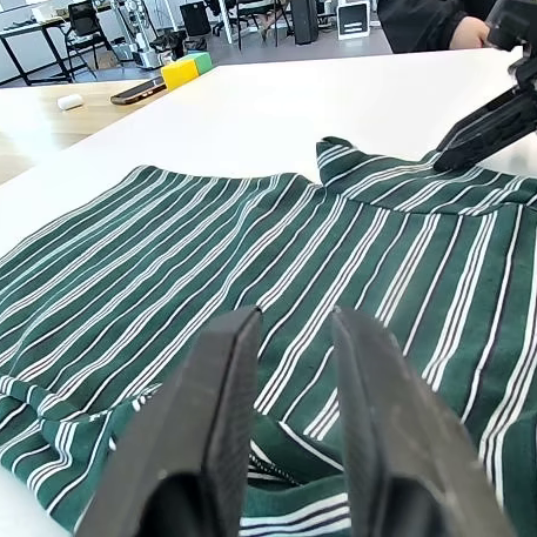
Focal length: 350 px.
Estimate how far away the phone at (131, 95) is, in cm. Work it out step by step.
Real size ≈ 11.6 cm
Opposite edges: (113, 104), (164, 82)
Size in pixels = √((164 − 113)² + (104 − 82)²) = 56 px
Distance = focal length × real size ÷ size in pixels = 350 × 11.6 ÷ 56 = 72.5 cm
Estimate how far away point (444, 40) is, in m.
0.659
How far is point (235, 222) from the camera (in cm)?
30.3
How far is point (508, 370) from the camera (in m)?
0.169
